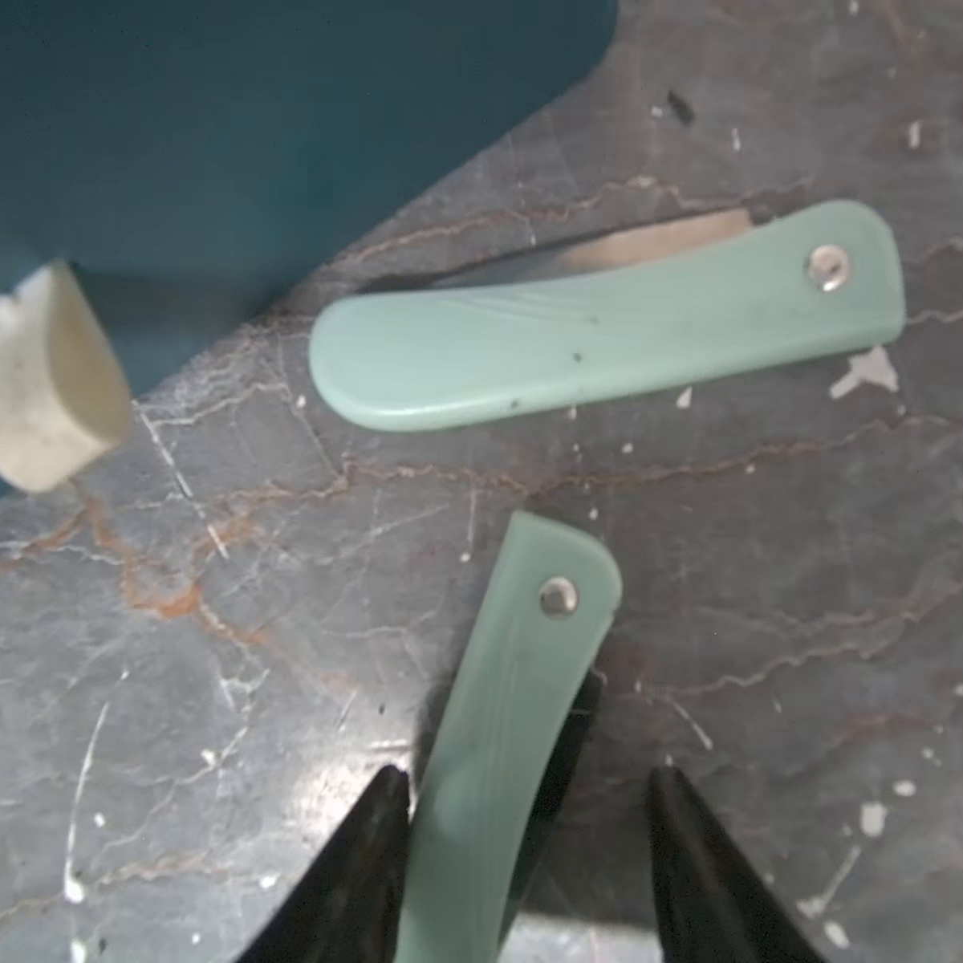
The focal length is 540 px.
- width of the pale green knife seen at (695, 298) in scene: 2.7 cm
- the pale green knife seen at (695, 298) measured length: 9.6 cm
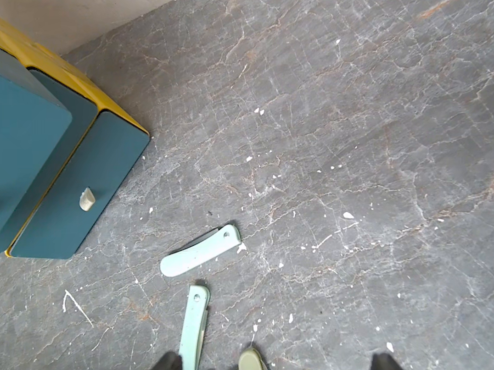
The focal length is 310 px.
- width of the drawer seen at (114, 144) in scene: 6.4 cm
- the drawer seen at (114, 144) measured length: 18.1 cm
